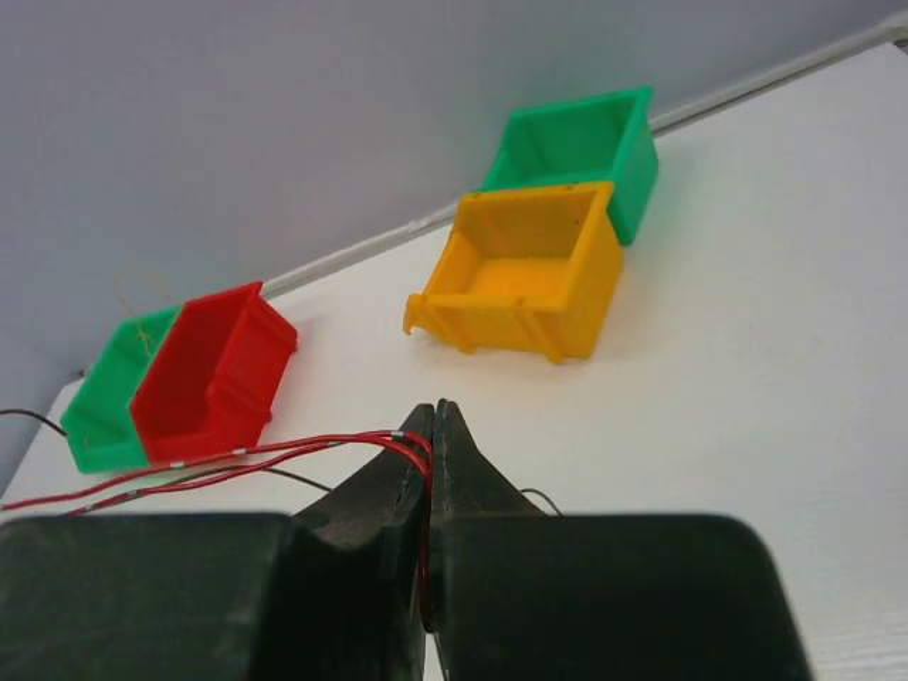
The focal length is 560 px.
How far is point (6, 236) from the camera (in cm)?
68.3
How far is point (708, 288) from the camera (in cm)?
42.2
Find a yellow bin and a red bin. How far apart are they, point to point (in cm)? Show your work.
Yellow bin: pixel (525, 277), depth ≈ 51.3 cm
Red bin: pixel (193, 368), depth ≈ 61.7 cm
Gap across the image ≈ 36.5 cm
Depth gap = 61.7 - 51.3 = 10.4 cm
Distance = √(gap across the image² + depth gap²) = √(36.5² + 10.4²) = 38.0 cm
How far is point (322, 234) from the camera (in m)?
0.694
